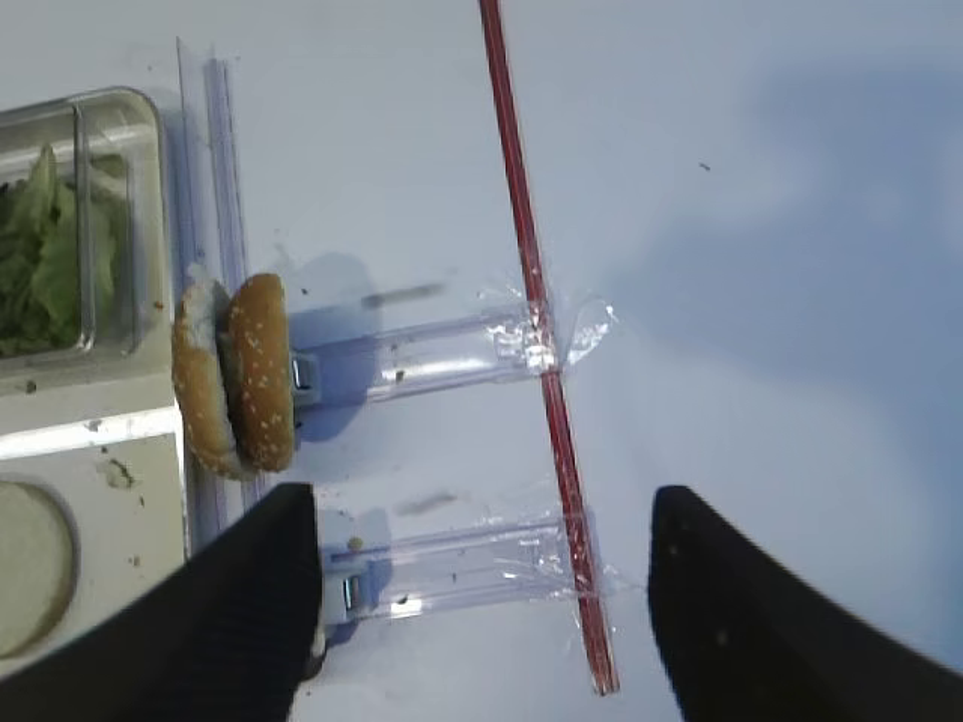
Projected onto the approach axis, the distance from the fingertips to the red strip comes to 225 mm.
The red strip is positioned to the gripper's right.
